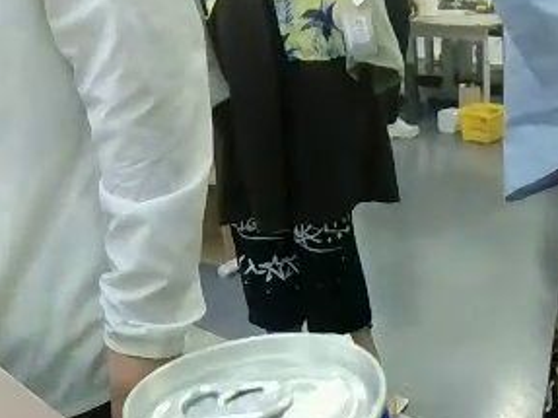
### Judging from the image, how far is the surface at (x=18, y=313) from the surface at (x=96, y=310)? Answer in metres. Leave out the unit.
0.08

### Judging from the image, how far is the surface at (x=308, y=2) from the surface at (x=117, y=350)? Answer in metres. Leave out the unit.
0.91

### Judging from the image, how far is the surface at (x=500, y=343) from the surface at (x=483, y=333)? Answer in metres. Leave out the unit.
0.07

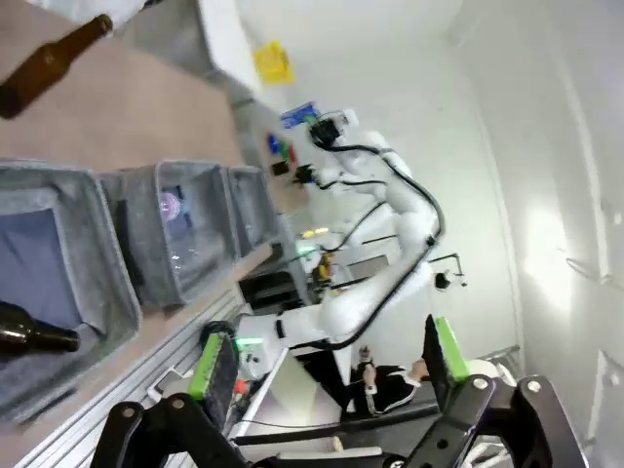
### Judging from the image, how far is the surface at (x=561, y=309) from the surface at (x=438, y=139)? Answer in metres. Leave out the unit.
2.04

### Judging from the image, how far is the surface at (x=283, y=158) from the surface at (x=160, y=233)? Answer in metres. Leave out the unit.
2.05

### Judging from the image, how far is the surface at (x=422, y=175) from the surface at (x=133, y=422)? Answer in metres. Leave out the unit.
3.68

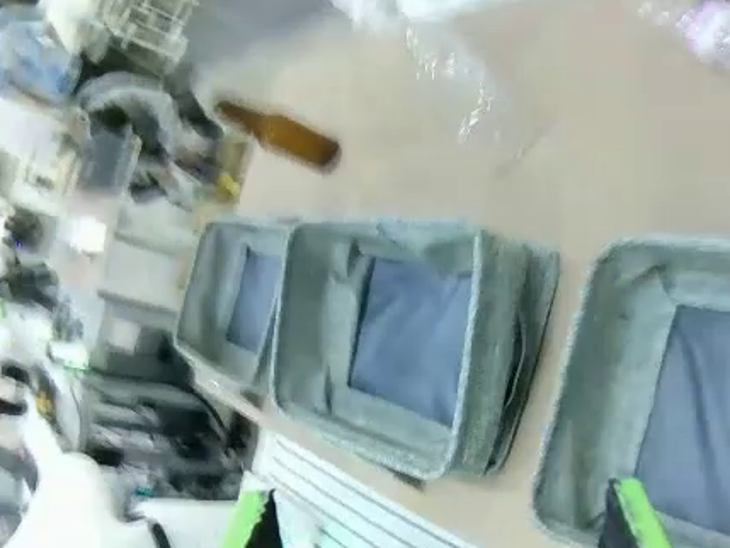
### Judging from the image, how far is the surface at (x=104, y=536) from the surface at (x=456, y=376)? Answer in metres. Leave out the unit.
0.56

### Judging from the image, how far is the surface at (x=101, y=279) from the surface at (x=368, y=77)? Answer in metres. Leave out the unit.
1.65

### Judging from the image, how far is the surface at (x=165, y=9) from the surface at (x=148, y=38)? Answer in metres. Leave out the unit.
0.29

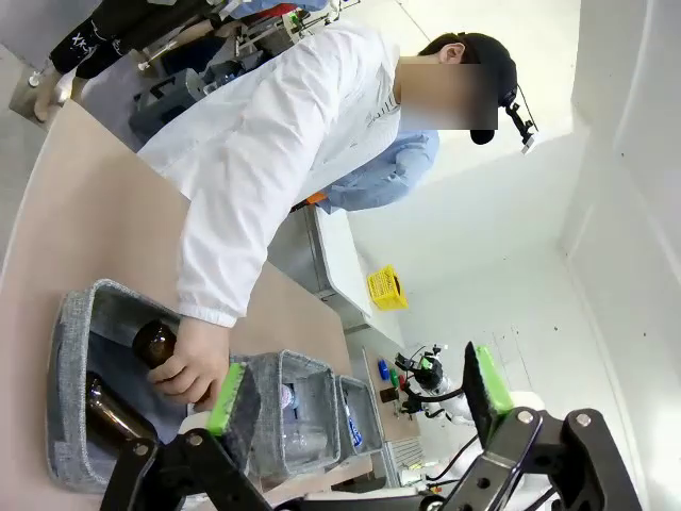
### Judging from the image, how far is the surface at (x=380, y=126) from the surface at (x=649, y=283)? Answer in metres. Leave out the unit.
2.27

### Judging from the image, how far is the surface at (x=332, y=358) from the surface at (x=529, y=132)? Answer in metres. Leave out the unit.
0.88

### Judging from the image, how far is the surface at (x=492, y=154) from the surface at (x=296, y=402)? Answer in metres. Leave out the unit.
2.00

